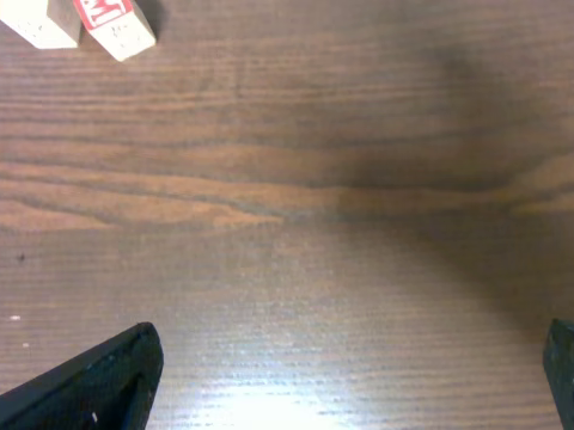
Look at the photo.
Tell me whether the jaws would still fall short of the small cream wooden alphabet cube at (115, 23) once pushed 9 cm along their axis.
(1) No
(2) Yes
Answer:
(2) Yes
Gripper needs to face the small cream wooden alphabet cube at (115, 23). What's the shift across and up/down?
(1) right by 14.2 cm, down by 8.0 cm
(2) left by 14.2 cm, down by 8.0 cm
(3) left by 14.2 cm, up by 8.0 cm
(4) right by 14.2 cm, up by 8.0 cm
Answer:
(3) left by 14.2 cm, up by 8.0 cm
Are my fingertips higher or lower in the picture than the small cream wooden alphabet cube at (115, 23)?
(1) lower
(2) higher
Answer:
(1) lower
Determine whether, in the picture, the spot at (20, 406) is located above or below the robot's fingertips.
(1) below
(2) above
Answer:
(1) below
